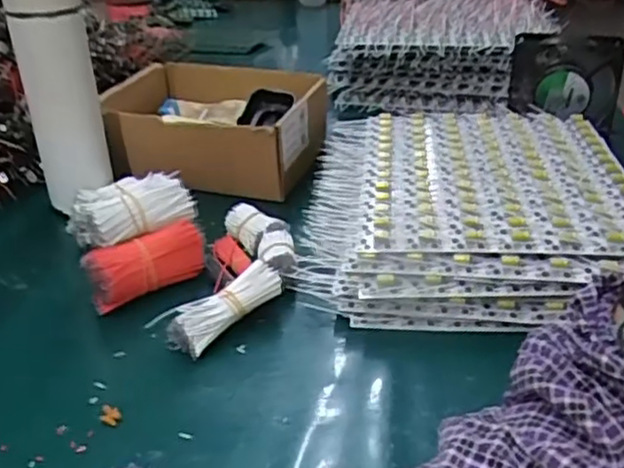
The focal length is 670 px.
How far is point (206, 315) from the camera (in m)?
0.480
